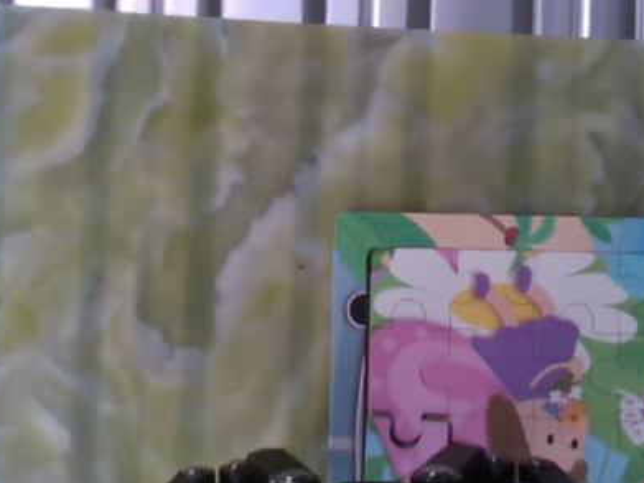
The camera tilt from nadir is 5°.
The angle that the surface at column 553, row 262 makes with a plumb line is 88°.
